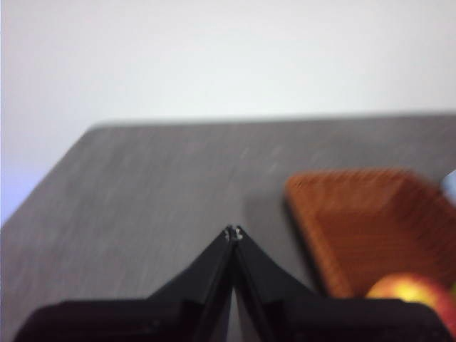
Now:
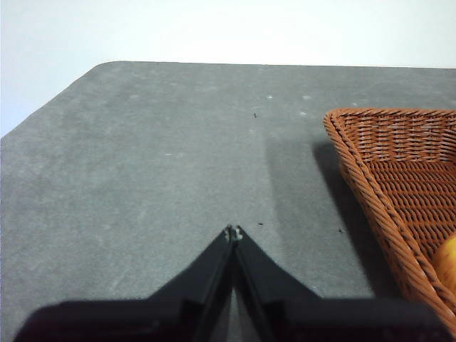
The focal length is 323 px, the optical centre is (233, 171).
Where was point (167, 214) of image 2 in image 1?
[165, 268]
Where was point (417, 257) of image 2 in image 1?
hidden
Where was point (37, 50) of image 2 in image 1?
[34, 117]
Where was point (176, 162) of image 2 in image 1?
[168, 220]
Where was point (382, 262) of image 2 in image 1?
hidden
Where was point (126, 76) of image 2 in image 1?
[117, 138]
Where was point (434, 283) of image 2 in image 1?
hidden
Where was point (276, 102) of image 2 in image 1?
[249, 158]
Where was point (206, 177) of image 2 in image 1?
[195, 233]
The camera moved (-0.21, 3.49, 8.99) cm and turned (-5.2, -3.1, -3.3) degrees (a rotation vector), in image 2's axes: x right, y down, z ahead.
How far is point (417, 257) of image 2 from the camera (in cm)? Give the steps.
In image 1: hidden, so can't triangulate
Estimated depth ≈ 19.1 cm
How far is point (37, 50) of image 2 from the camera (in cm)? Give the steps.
In image 1: (34, 117)
Lens distortion: small
With the camera's turn undone = (34, 117) rotated by (5.2, 3.1, 3.3) degrees = (58, 78)
Parallax in y = 78 − 50 = 28 px
Pixels from centre = 78 − 171 = -93 px
Depth = (focal length × move down − pixels from centre × move ahead) / parallax = (323 × 3.49 − (-93) × 8.99) / 28 = (1127.27 − (-836.07)) / 28 = 1963.34 / 28 = 70.1 cm
